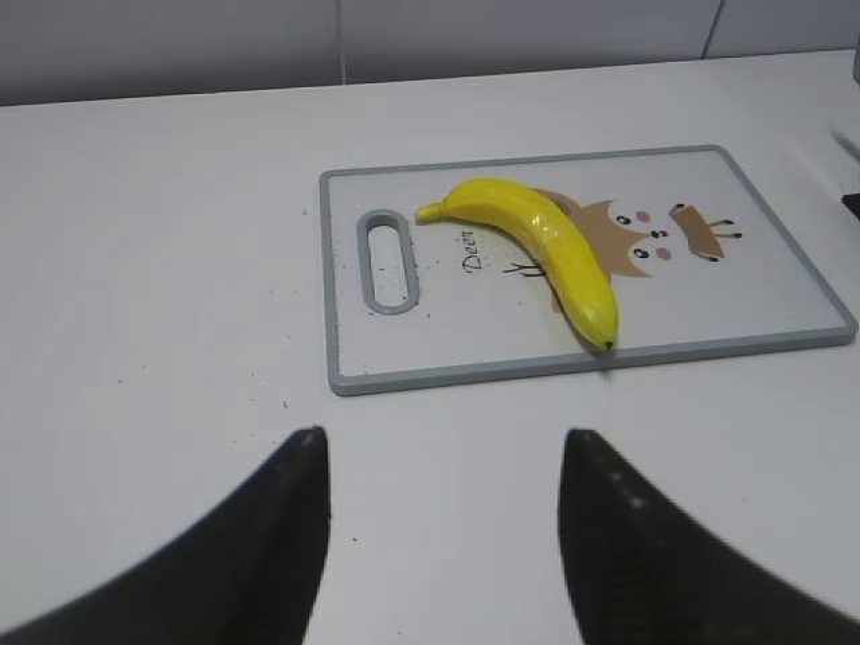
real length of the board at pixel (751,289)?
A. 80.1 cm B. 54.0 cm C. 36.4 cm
C.
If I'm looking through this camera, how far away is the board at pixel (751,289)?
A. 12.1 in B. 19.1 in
B.
